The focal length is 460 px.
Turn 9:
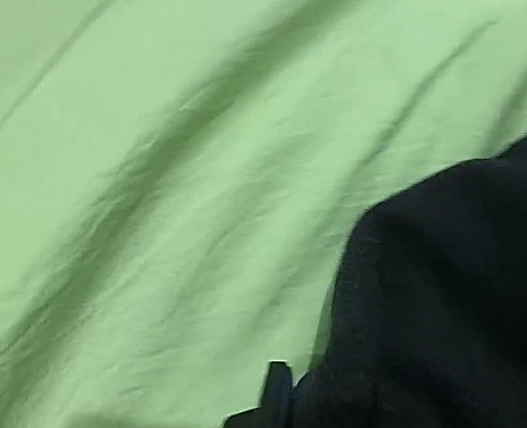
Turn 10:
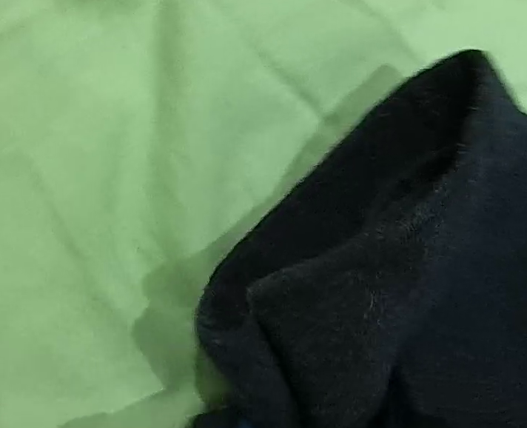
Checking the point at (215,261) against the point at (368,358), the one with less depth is the point at (368,358).
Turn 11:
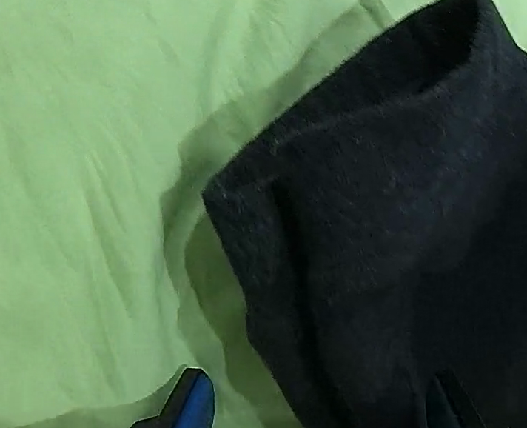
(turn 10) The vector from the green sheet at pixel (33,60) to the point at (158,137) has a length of 5 cm.
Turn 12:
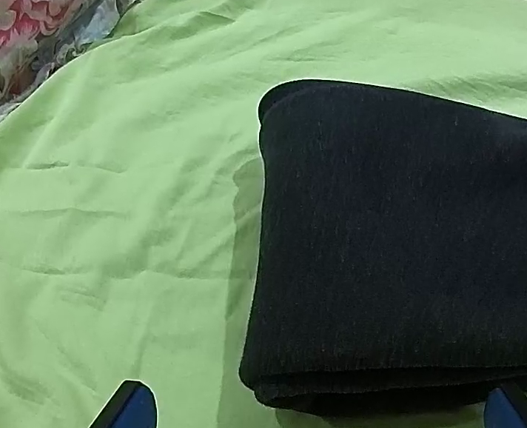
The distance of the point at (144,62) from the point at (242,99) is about 11 cm.
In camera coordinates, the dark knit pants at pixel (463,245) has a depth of 16 cm.
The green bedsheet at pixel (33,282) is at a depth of 24 cm.
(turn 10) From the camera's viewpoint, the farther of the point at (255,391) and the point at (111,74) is the point at (111,74).
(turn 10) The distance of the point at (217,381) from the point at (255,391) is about 2 cm.
